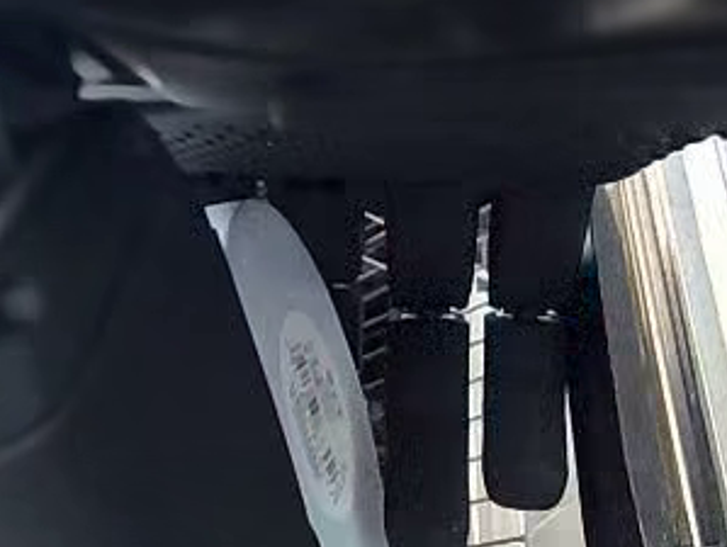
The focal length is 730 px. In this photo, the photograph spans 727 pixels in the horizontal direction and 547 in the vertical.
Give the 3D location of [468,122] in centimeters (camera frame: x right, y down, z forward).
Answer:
(1.0, -1.5, 7.1)

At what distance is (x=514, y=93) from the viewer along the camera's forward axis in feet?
0.211

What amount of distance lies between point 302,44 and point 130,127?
0.017 m

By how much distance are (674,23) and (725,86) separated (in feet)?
0.033

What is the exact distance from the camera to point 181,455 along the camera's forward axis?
0.065 m

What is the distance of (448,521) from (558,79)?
0.098m

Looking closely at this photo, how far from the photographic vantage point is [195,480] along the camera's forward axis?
0.067m

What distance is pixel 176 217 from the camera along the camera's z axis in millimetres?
68

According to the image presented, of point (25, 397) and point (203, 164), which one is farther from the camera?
point (203, 164)

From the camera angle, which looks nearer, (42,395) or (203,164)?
(42,395)

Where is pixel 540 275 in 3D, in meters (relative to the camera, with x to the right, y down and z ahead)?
(0.033, 0.000, 0.135)

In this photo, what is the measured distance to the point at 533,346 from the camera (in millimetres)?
142

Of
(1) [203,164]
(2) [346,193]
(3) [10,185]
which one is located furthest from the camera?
(2) [346,193]

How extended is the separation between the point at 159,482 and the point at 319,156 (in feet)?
0.136

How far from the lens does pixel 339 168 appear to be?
9.8 centimetres

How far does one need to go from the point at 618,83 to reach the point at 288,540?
0.186 feet

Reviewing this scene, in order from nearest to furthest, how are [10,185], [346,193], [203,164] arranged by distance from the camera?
[10,185] < [203,164] < [346,193]

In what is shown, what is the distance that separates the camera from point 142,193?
0.063 meters

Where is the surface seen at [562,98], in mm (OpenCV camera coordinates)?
(18, -16, 65)

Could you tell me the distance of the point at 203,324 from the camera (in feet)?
0.231

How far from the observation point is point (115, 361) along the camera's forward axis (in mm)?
59
